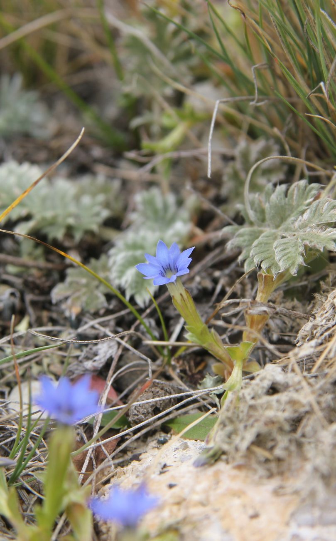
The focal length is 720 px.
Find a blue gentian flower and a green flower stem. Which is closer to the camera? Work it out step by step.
Blue gentian flower: pixel (123, 505), depth ≈ 12.9 cm
Green flower stem: pixel (198, 324), depth ≈ 16.1 cm
Comparison: 12.9 < 16.1
Closer to the camera: blue gentian flower
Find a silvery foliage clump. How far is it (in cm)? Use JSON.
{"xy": [145, 240], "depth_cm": 20.5}
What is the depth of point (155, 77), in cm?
23.9
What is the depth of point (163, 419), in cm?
16.5
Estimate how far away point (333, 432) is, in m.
0.136
